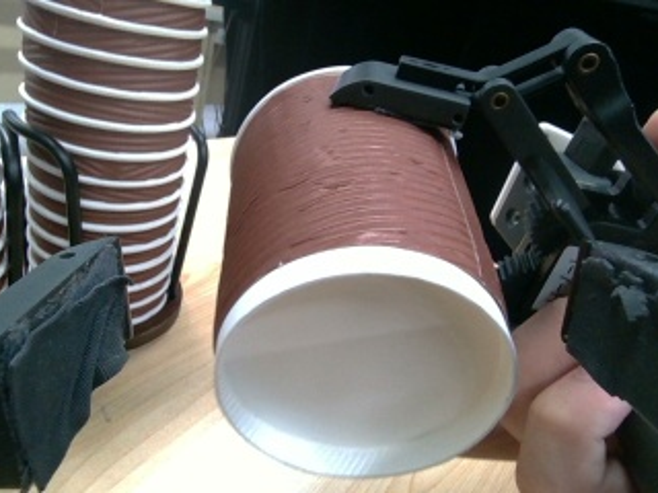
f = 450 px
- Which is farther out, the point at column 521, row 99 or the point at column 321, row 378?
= point at column 521, row 99
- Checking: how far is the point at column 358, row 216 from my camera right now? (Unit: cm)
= 9.6
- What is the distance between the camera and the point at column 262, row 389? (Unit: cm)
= 10.1
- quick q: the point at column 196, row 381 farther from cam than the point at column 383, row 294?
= Yes
